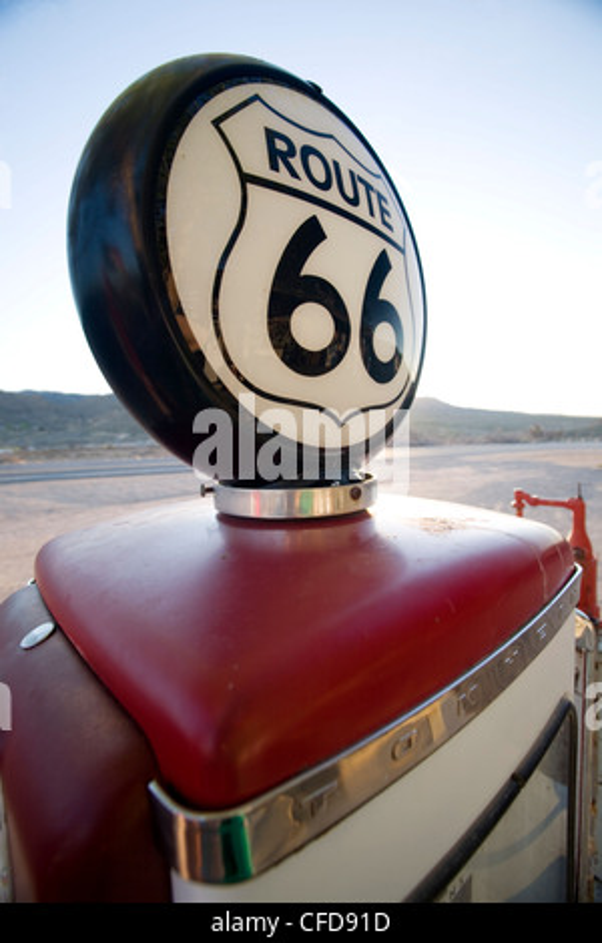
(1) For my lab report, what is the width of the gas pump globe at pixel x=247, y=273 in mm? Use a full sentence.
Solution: The gas pump globe at pixel x=247, y=273 is approximately 400 millimeters in width.
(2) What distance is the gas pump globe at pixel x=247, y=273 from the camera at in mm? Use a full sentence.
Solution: Along the camera's viewing axis, the gas pump globe at pixel x=247, y=273 is 499 millimeters out.
